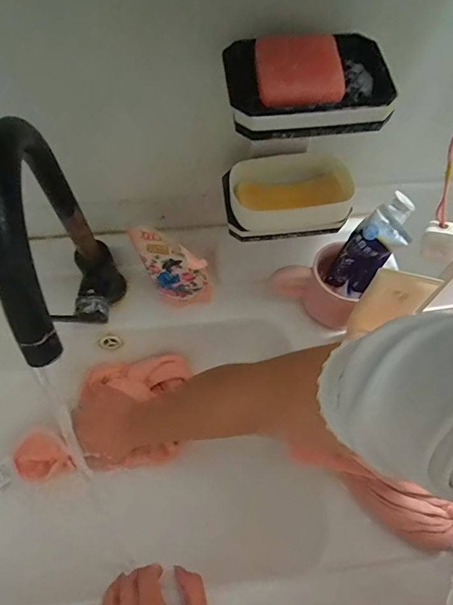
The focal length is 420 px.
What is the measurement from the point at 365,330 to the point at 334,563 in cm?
24.1

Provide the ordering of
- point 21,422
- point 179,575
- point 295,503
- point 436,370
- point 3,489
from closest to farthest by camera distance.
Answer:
point 436,370 → point 179,575 → point 295,503 → point 3,489 → point 21,422

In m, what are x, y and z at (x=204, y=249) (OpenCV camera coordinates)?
(-0.030, -0.073, 0.576)

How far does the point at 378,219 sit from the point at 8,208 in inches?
14.54

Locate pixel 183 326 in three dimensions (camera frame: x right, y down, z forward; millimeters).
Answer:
(-59, 32, 560)

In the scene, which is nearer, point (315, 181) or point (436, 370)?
point (436, 370)

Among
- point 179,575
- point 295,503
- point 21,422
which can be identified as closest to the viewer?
point 179,575

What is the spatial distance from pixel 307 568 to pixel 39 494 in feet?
1.066

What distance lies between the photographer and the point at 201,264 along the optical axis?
42.9 centimetres

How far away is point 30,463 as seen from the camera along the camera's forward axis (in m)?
0.524

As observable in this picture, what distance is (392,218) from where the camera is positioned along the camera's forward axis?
454mm

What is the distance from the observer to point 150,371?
0.570 m

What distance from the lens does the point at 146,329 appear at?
1.833 feet

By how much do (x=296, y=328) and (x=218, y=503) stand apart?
0.228m

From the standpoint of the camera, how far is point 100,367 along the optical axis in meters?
0.588

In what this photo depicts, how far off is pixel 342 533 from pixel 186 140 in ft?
1.442

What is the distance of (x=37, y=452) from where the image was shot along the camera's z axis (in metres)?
0.530

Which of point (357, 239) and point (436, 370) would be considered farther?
point (357, 239)

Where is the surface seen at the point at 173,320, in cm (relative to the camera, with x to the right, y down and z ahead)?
(-7.2, 2.3, 56.1)

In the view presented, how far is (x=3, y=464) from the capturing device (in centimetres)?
51.8

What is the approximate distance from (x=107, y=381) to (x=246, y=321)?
208 mm

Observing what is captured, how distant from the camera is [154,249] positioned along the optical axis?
18.76 inches

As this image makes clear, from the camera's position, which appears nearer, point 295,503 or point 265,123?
point 265,123
